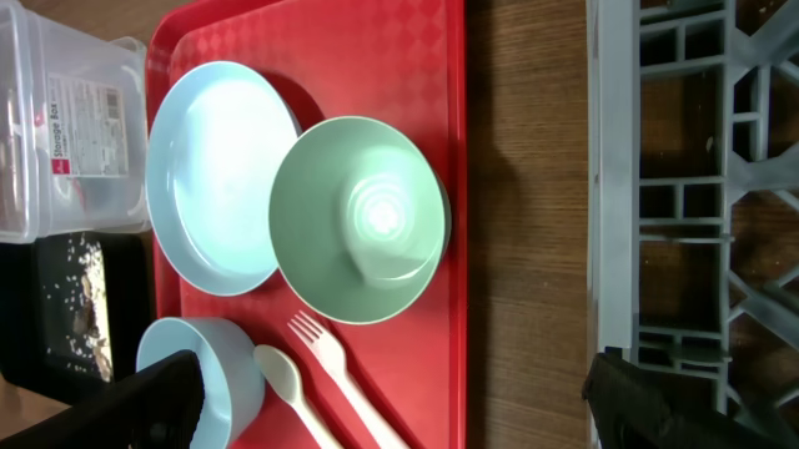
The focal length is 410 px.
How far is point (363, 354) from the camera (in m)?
0.29
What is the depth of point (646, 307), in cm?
20.6
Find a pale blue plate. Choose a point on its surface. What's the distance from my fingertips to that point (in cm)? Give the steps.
Where the fingertips would meet: pixel (394, 372), depth ~ 9.5 cm
Pale blue plate: pixel (226, 130), depth ~ 33.6 cm
Ahead = object depth - fingertip depth = 33.6 - 9.5 = 24.1 cm
Right of the fingertips ~ -14.0 cm
Down from the fingertips ~ -11.3 cm
Total distance = sqrt(ahead**2 + right**2 + down**2) = sqrt(24.1**2 + (-14.0)**2 + (-11.3)**2) = 30.1 cm
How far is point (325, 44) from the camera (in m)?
0.29
